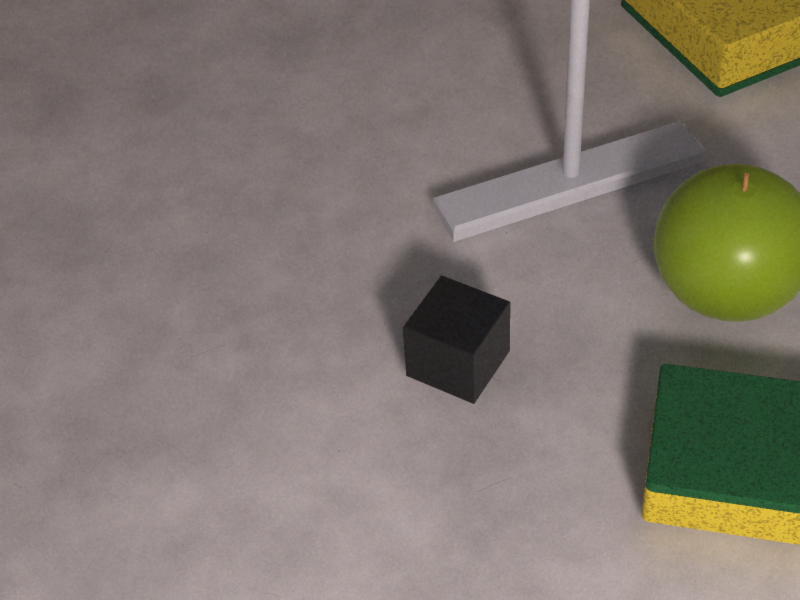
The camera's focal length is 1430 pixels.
[INFO] greater camera distance (the spot at <144, 405>, the spot at <705, 7>): The spot at <705, 7>
[INFO] farther target (the spot at <582, 48>, the spot at <684, 490>): The spot at <582, 48>
[INFO] real distance the spot at <582, 48> to the spot at <144, 405>: 29.5cm
[INFO] the cube at <457, 338> distance to camera: 70.8cm
[INFO] the spot at <490, 350> depth value: 72.2cm
[INFO] the spot at <456, 213> camera depth: 80.6cm
